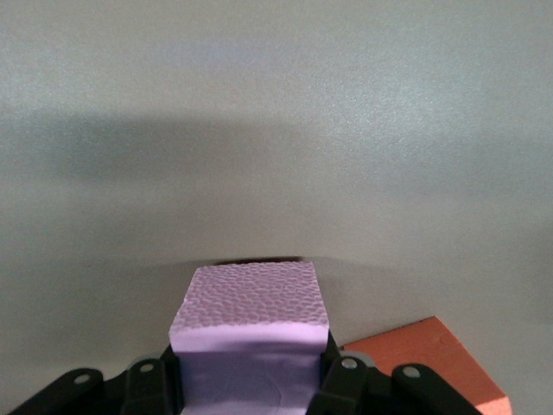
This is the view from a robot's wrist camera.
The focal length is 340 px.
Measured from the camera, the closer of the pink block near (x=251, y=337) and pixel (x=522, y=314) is the pink block near (x=251, y=337).
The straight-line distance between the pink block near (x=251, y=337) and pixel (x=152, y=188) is 9.6 cm.
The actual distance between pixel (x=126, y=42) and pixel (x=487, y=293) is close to 23.8 cm.
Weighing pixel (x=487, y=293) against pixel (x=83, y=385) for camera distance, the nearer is pixel (x=83, y=385).
